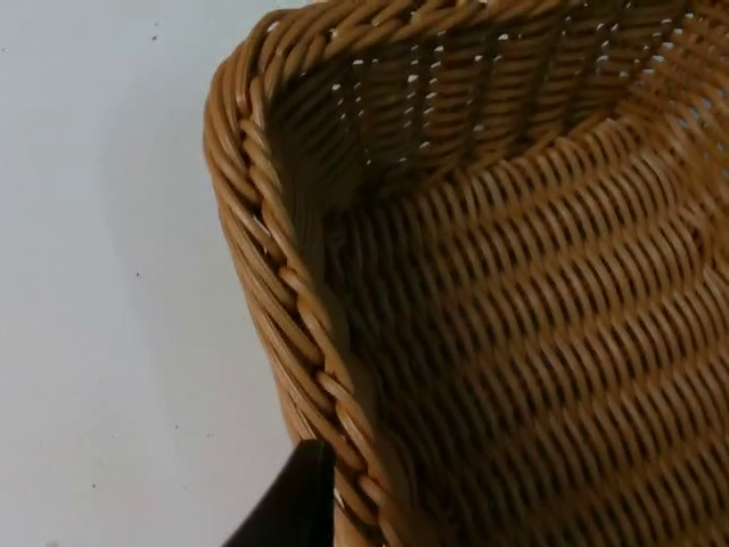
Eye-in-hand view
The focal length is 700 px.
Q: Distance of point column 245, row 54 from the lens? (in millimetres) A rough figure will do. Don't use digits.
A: One hundred seventy millimetres
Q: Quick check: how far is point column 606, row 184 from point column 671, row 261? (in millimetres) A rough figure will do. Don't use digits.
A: Thirty-five millimetres
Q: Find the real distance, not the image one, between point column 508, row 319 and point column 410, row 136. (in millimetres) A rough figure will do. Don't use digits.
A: Sixty-six millimetres
